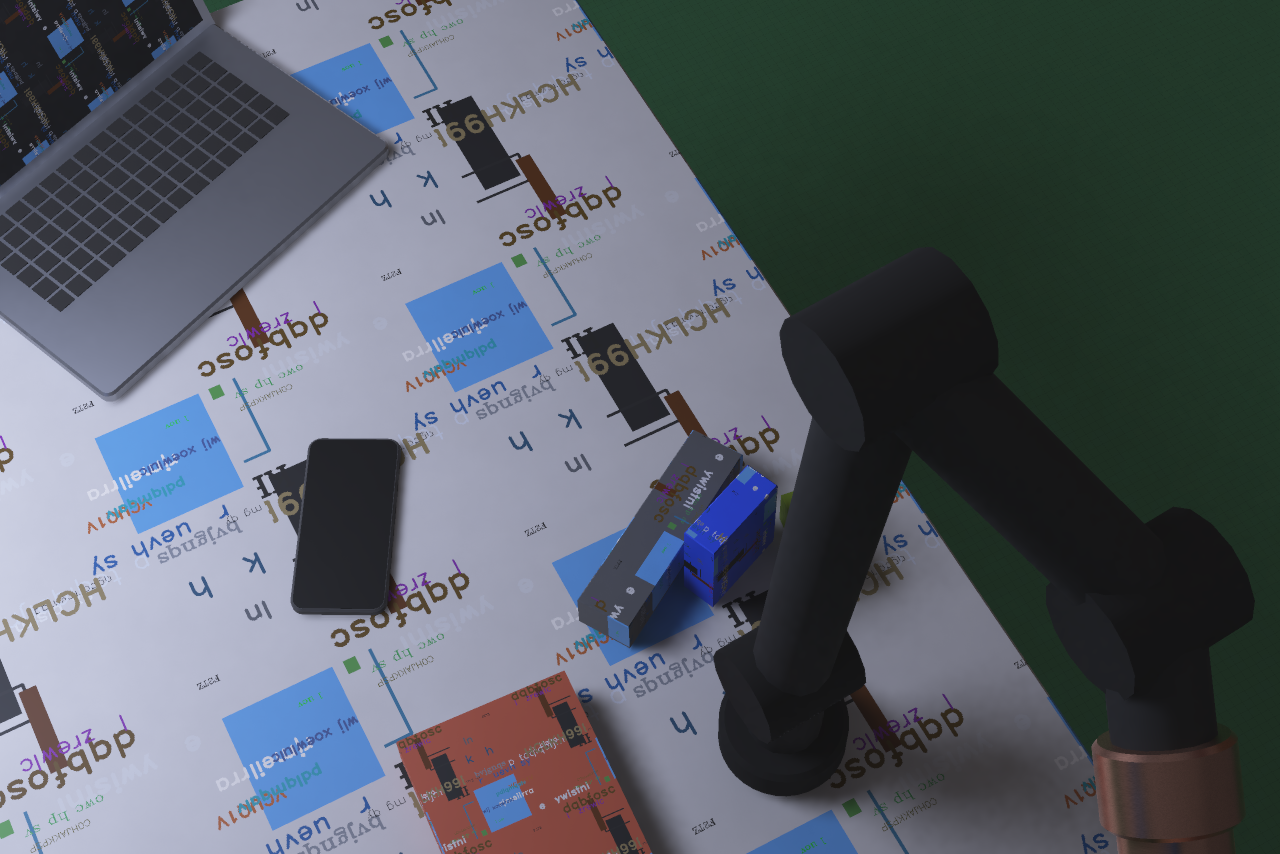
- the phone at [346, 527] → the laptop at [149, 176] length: 0.38 metres
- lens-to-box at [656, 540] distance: 1.55 metres
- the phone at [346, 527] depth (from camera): 1.59 metres
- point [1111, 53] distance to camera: 2.94 metres
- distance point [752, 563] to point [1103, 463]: 1.14 metres
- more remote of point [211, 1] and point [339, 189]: point [211, 1]
